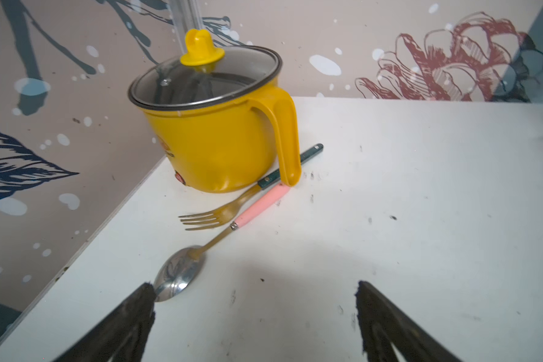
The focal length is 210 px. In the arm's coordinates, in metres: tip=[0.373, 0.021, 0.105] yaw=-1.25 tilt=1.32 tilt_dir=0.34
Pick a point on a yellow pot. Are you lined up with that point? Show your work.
Yellow pot: pixel (215, 133)
Where the gripper would land, going straight down: (266, 343)
Offset right in the image ≈ -0.036 m
Offset up in the image ≈ 0.133 m
Image right, in the arm's axes = (cos(yaw), sin(yaw)) = (cos(-1.25), sin(-1.25)) = (0.315, -0.949)
Image up, in the arm's axes = (-sin(yaw), cos(yaw)) = (0.949, 0.315)
Move = offset right × image right + offset up × image up = -0.036 × (0.315, -0.949) + 0.133 × (0.949, 0.315) = (0.115, 0.076) m
Target = tip + move = (0.373, 0.021) + (0.115, 0.076) = (0.488, 0.097) m
Distance to move = √(0.115² + 0.076²) = 0.138 m
Lined up (within 0.02 m)? 0.138 ≥ 0.02, so no
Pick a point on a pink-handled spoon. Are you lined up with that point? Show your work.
Pink-handled spoon: pixel (184, 271)
Where the gripper would land, going straight down: (266, 343)
Offset right in the image ≈ -0.078 m
Offset up in the image ≈ 0.054 m
Image right, in the arm's axes = (cos(yaw), sin(yaw)) = (cos(-1.25), sin(-1.25)) = (0.315, -0.949)
Image up, in the arm's axes = (-sin(yaw), cos(yaw)) = (0.949, 0.315)
Move = offset right × image right + offset up × image up = -0.078 × (0.315, -0.949) + 0.054 × (0.949, 0.315) = (0.027, 0.091) m
Target = tip + move = (0.373, 0.021) + (0.027, 0.091) = (0.400, 0.112) m
Distance to move = √(0.027² + 0.091²) = 0.095 m
Lined up (within 0.02 m)? 0.095 ≥ 0.02, so no
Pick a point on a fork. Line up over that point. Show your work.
Fork: pixel (215, 212)
Where the gripper would land, going straight down: (266, 343)
Offset right in the image ≈ -0.054 m
Offset up in the image ≈ 0.119 m
Image right, in the arm's axes = (cos(yaw), sin(yaw)) = (cos(-1.25), sin(-1.25)) = (0.315, -0.949)
Image up, in the arm's axes = (-sin(yaw), cos(yaw)) = (0.949, 0.315)
Move = offset right × image right + offset up × image up = -0.054 × (0.315, -0.949) + 0.119 × (0.949, 0.315) = (0.096, 0.089) m
Target = tip + move = (0.373, 0.021) + (0.096, 0.089) = (0.469, 0.110) m
Distance to move = √(0.096² + 0.089²) = 0.131 m
Lined up to begin with (within 0.02 m)? 0.131 ≥ 0.02, so no
